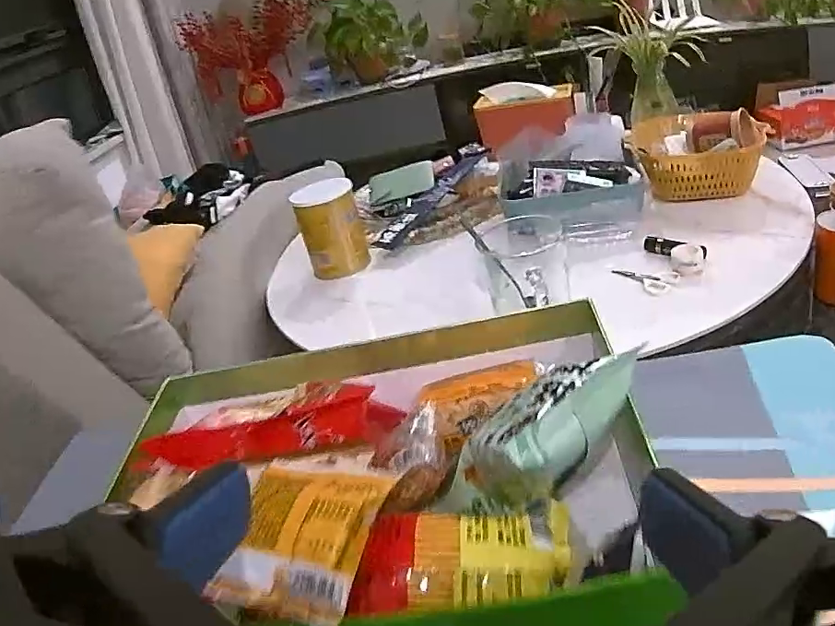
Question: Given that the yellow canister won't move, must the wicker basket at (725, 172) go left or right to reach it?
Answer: left

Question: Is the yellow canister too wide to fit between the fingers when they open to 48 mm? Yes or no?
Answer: yes

